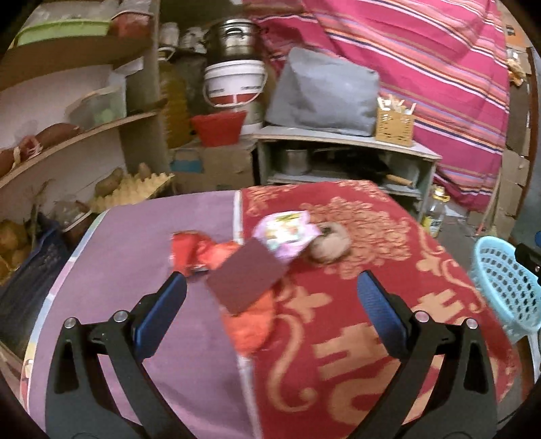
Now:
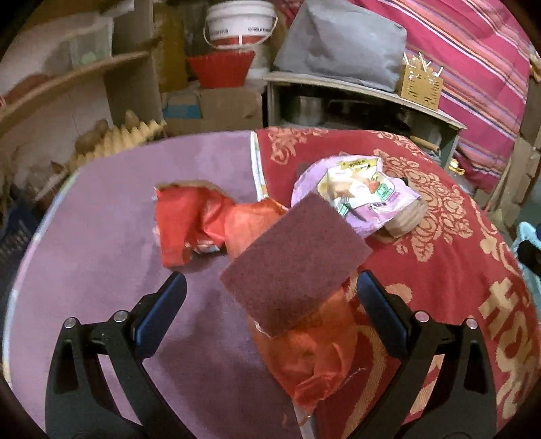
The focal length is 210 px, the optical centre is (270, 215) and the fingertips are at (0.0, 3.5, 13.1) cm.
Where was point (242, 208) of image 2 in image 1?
[220, 246]
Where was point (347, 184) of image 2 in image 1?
[275, 231]
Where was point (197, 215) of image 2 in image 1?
[193, 249]
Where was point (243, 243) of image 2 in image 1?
[218, 265]
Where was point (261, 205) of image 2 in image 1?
[230, 244]
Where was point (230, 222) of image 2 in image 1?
[213, 254]
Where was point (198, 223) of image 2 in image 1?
[194, 254]
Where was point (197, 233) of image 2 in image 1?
[194, 259]
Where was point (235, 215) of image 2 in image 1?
[216, 250]
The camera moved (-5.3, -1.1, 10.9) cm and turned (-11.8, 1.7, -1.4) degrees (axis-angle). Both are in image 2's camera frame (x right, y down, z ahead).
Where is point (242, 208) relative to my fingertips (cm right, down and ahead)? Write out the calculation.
Match in image 1: (220, 246)
Lens distortion: too large to triangulate
Depth ≈ 15.2 cm
Right of the camera = (x − centre x) × depth / focal length = (242 − 270) × 15.2 / 210 = -2.0 cm
Down from the camera = (y − centre y) × depth / focal length = (208 − 215) × 15.2 / 210 = -0.5 cm
Offset = (right, down, depth) − fingertips = (-2.0, -0.5, 15.2) − (0.0, 3.5, 13.1) = (-2.0, -4.0, 2.1) cm
Would closing now pinch that exact spot? no
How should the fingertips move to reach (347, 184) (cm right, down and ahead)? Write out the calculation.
Match in image 1: (275, 231)
Lens distortion: small
With the camera's turn undone = (275, 231) rotated by (11.8, -1.7, 1.4) degrees = (269, 188)
Parallax in x = 269 − 347 = -78 px
Pixels from centre = 269 − 270 = -1 px
Depth = (focal length × move right − pixels from centre × move ahead) / parallax = (210 × (-5.3) − (-1) × 10.9) / (-78) = (-1113 − (-10.9)) / (-78) = -1102.1 / (-78) = 14.1 cm
Right of the camera ≈ 5.5 cm
Down from the camera ≈ -2.2 cm
Offset = (right, down, depth) − fingertips = (5.5, -2.2, 14.1) − (0.0, 3.5, 13.1) = (5.5, -5.7, 1.0) cm
Would closing now pinch that exact spot? no
